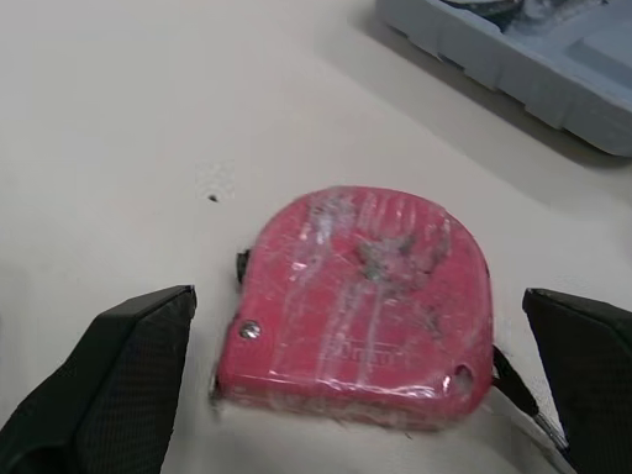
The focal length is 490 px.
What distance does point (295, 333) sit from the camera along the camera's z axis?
3.68 inches

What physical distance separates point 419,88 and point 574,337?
0.105 meters

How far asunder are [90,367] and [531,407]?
0.083 metres

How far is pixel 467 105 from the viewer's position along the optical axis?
0.516 ft

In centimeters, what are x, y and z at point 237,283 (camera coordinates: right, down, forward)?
(-1.9, 1.1, 11.6)

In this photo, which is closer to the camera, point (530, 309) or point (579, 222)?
point (530, 309)

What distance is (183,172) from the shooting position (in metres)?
0.136

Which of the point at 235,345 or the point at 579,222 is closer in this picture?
the point at 235,345

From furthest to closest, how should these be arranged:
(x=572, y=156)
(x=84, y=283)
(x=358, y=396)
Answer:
(x=572, y=156) > (x=84, y=283) > (x=358, y=396)

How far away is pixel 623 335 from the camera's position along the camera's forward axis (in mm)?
69

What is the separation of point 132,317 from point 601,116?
0.421 ft

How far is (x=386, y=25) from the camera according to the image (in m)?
0.182

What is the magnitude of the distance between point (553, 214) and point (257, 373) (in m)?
0.091

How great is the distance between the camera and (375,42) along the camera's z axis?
17.5cm

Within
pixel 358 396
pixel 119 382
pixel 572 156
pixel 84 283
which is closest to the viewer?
pixel 119 382

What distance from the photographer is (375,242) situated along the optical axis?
0.109 m

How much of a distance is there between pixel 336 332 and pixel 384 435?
24 mm

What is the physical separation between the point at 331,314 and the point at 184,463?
41 millimetres

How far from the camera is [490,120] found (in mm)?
153

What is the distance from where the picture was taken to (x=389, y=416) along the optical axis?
0.092 metres

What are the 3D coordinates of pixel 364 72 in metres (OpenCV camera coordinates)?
(0.017, -0.055, 0.165)

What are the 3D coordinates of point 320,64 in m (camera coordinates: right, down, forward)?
(0.002, -0.058, 0.166)

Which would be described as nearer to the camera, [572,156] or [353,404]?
[353,404]
